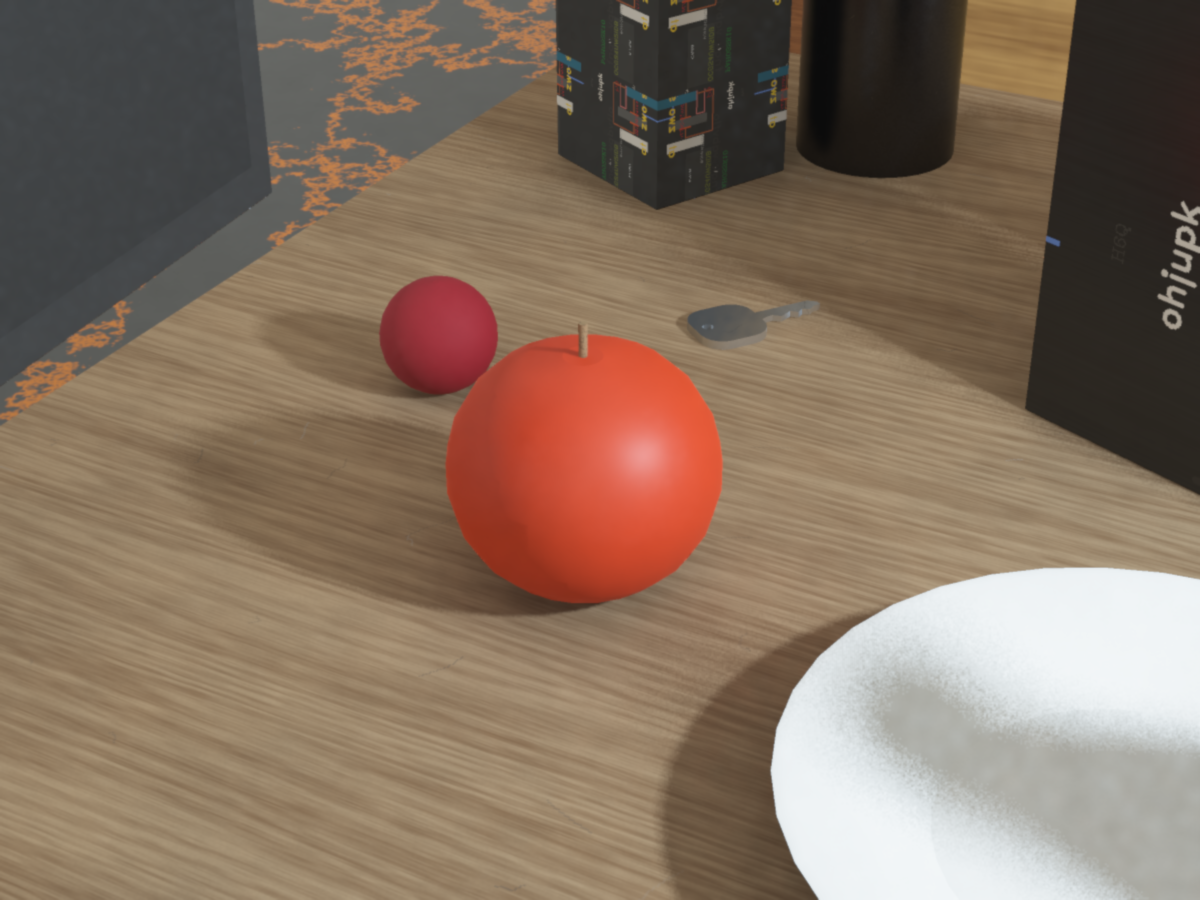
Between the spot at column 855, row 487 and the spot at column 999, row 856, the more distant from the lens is the spot at column 855, row 487.
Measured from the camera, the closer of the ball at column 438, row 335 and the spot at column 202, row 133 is the spot at column 202, row 133.
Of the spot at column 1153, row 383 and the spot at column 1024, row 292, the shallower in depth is the spot at column 1153, row 383.
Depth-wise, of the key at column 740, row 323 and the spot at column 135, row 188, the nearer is the spot at column 135, row 188.
